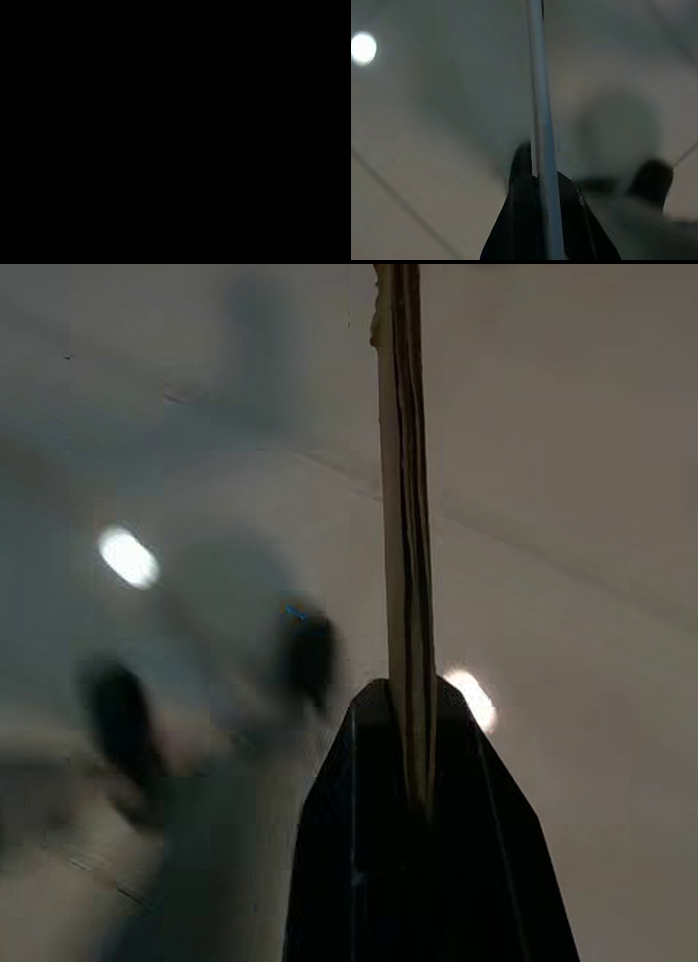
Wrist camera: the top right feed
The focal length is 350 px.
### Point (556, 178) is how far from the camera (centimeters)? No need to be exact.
8

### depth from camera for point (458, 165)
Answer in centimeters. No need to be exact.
65

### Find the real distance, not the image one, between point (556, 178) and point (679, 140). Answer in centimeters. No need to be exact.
69

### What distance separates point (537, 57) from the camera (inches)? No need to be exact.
3

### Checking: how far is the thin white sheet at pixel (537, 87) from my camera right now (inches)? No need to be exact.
4

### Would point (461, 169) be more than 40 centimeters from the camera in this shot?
Yes.

